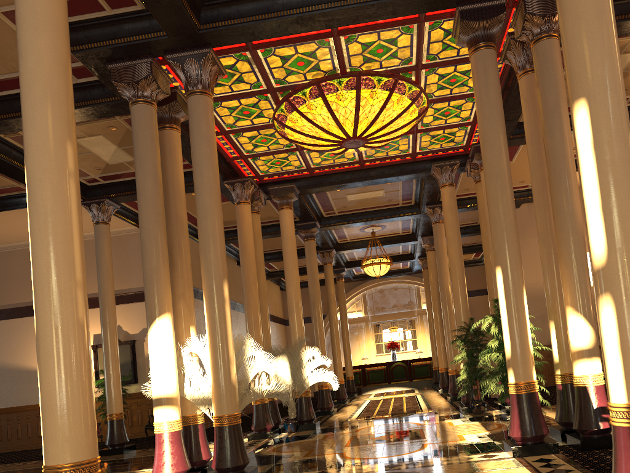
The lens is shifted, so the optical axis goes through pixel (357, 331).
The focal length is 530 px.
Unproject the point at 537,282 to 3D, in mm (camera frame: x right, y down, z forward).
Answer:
(5846, -1610, 17412)

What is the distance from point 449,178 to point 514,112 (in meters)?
2.51

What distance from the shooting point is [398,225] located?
63.2 ft

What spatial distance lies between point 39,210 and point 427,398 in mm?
15192

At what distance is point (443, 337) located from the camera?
65.4ft

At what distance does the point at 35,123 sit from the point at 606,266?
4.12 m

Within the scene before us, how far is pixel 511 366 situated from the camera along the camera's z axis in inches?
271

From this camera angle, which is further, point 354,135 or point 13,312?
point 13,312

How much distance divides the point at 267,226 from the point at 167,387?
1081 cm

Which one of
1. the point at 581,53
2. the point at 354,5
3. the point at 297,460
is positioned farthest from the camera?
the point at 297,460

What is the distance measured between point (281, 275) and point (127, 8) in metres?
18.3

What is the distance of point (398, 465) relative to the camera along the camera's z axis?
7047 mm

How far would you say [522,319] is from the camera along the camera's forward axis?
6843 millimetres

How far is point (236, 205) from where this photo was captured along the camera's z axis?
40.2ft

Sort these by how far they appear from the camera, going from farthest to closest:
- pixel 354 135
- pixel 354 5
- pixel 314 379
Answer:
pixel 314 379, pixel 354 135, pixel 354 5

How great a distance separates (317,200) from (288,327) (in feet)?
48.5

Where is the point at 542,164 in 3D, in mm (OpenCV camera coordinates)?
(2656, -2426, 7744)

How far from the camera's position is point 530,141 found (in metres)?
7.86

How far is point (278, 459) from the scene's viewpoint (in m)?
8.68

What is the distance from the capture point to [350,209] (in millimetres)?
16507

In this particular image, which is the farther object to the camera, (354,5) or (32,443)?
(32,443)

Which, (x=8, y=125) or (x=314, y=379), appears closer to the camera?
(x=8, y=125)

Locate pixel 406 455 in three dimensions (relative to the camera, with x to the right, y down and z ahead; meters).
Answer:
(0.74, 1.78, 7.72)
